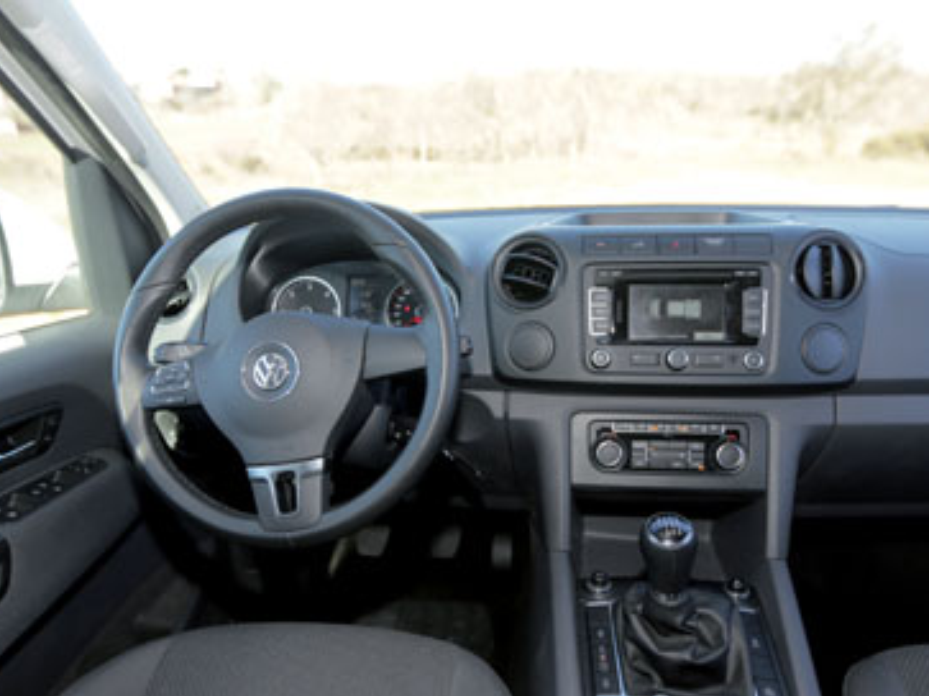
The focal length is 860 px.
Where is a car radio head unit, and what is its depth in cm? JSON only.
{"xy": [674, 318], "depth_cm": 87.9}
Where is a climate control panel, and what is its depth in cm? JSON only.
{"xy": [669, 451], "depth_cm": 91.6}
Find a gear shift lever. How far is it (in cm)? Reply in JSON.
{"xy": [682, 625], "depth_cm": 85.5}
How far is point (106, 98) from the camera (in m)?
0.91
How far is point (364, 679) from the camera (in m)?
0.71
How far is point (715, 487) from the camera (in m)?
0.92
